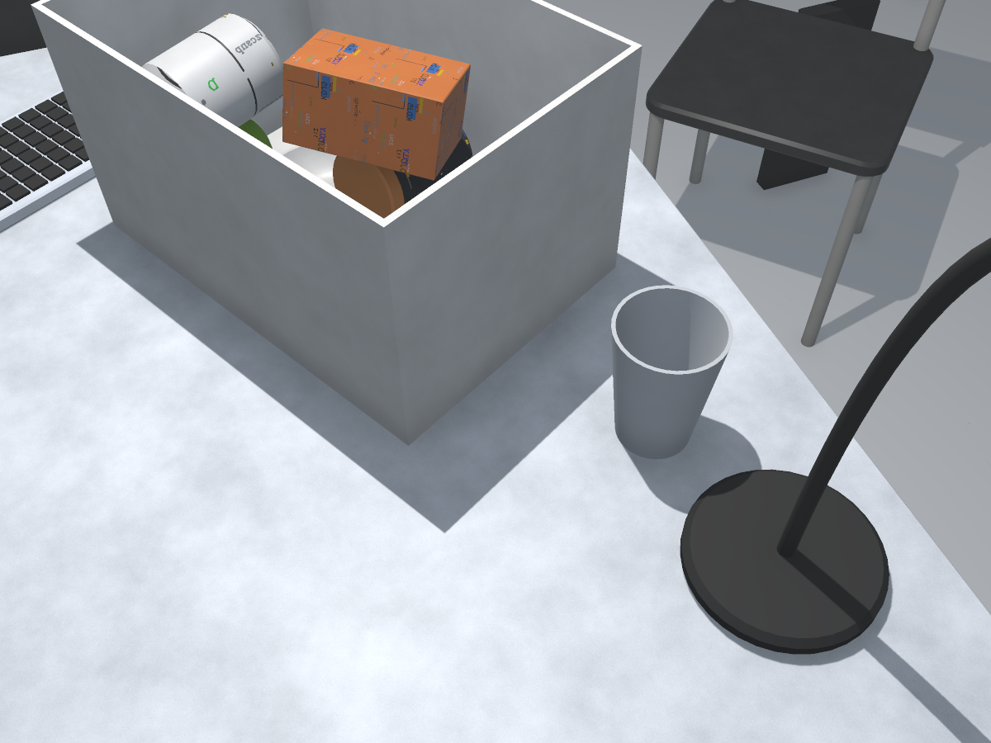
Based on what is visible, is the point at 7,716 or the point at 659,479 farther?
the point at 659,479

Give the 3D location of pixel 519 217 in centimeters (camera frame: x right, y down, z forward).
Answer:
(1.7, -10.9, 72.3)

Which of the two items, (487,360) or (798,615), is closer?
(798,615)

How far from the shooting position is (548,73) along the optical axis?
806mm

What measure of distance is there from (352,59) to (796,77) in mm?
1299

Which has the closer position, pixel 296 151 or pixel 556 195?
pixel 556 195

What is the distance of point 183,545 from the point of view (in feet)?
2.35

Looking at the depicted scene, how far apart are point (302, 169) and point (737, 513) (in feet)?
1.23

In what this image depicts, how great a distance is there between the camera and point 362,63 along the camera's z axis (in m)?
0.79

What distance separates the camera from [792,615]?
0.66 m

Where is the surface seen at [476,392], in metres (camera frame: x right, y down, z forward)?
(-0.015, 0.017, 0.807)

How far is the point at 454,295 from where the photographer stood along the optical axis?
0.71 meters

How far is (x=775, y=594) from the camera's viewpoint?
2.205ft

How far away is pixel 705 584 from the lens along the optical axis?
677 millimetres

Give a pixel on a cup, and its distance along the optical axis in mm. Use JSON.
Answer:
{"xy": [670, 343], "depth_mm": 757}

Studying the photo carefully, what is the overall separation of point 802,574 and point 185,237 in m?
0.54

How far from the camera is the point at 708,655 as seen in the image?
664 millimetres

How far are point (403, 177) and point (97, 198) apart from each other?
1.076 ft
